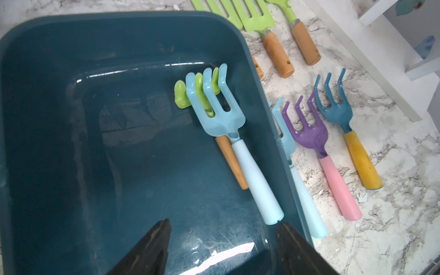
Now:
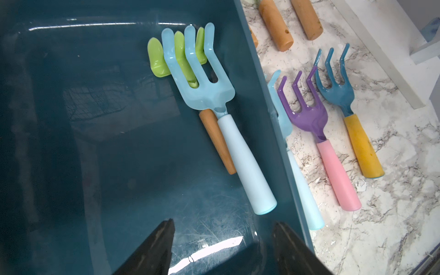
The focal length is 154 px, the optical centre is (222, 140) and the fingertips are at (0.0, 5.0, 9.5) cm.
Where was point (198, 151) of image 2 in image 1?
[215, 169]
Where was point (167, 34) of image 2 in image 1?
[190, 76]
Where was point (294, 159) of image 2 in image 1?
[298, 174]
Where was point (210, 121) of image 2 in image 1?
[225, 145]
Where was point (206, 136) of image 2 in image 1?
[222, 157]
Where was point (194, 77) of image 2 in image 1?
[210, 107]
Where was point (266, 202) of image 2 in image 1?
[274, 213]
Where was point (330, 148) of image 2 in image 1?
[331, 163]
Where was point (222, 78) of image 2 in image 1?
[234, 106]
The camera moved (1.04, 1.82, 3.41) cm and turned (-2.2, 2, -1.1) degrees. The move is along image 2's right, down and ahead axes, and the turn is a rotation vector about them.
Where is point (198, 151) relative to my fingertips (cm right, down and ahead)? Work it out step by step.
Same point in image 1: (215, 169)
Lens distortion: small, but non-square pixels can throw off triangulation
Depth ≈ 19.2 cm
Right of the camera = (x - centre x) × depth / focal length = (198 - 222) × 19.2 / 154 = -3.0 cm
Down from the camera = (y - centre y) × depth / focal length = (151 - 140) × 19.2 / 154 = 1.4 cm
Offset = (right, down, depth) - fingertips = (-3.0, 1.4, 19.2) - (0.0, 5.0, 9.5) = (-3.0, -3.6, 9.7) cm
If I closed now, would that point be between the fingertips? no
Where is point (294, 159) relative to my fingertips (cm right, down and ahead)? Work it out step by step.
Same point in image 1: (298, 174)
Lens distortion: small, but non-square pixels can throw off triangulation
Depth ≈ 19.1 cm
Right of the camera = (x - centre x) × depth / focal length = (294 - 222) × 19.1 / 154 = 8.9 cm
Down from the camera = (y - centre y) × depth / focal length = (159 - 140) × 19.1 / 154 = 2.4 cm
Offset = (right, down, depth) - fingertips = (8.9, 2.4, 19.1) - (0.0, 5.0, 9.5) = (8.9, -2.6, 9.6) cm
If I closed now, would that point be between the fingertips? no
